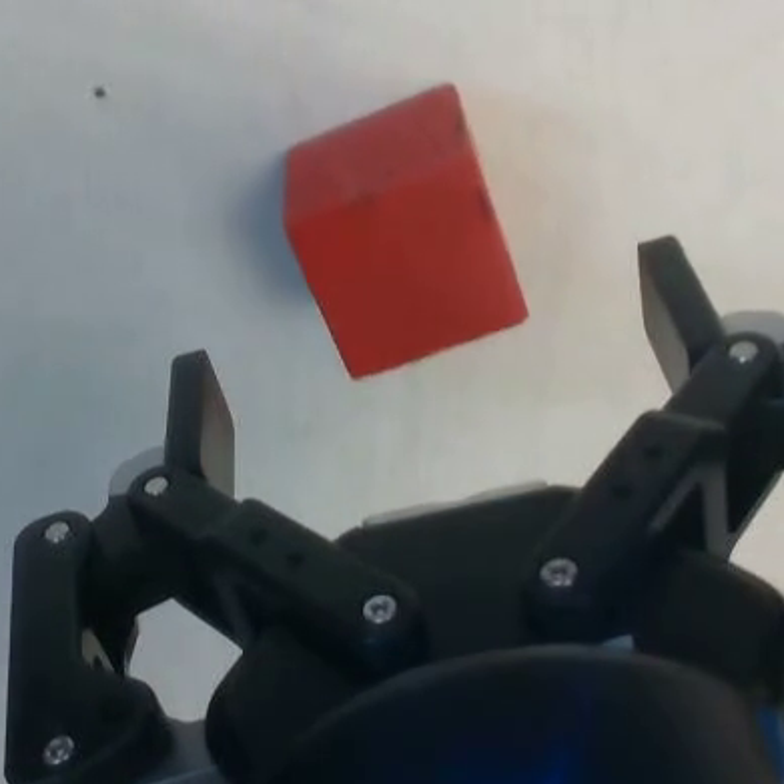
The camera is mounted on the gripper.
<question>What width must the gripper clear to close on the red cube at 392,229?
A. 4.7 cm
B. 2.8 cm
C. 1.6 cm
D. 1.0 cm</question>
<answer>A. 4.7 cm</answer>
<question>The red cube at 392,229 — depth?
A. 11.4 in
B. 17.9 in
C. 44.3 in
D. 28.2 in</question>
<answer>A. 11.4 in</answer>
